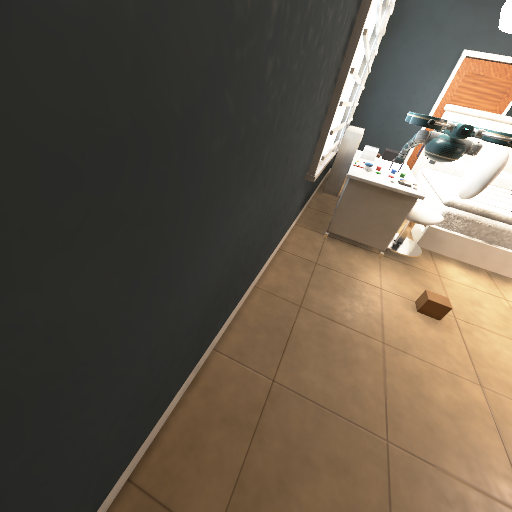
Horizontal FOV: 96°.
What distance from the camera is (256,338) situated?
1476mm

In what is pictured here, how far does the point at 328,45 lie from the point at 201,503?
2.155 m

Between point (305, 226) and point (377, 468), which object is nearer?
point (377, 468)

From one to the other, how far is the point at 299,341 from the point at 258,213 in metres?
0.890

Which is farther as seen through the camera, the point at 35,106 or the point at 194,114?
the point at 194,114

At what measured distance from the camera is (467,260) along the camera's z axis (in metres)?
2.640

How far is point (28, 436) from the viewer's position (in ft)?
1.306

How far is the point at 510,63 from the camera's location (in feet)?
10.588

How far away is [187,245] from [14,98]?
44.0cm

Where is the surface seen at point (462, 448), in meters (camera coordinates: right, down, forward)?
(1.060, 0.988, 1.183)

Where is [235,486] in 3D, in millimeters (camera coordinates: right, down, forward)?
(-83, 930, 929)

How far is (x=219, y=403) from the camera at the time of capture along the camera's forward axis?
1.151 metres

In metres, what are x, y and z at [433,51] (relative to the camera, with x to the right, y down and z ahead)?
(2.689, -3.098, 3.491)

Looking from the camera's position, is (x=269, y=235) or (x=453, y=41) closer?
(x=269, y=235)

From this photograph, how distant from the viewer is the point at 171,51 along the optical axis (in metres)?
0.373

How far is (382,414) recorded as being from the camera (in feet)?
4.085

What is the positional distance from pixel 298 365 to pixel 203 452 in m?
0.647

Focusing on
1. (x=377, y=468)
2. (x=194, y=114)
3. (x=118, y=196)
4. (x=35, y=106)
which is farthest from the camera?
(x=377, y=468)

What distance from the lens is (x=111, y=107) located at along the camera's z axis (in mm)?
320

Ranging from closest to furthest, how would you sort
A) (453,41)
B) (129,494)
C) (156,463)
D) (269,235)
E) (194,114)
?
(194,114)
(129,494)
(156,463)
(269,235)
(453,41)

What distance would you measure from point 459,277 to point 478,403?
1544 mm

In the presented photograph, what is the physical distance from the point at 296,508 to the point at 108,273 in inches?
45.83

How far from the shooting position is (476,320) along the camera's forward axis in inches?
78.19
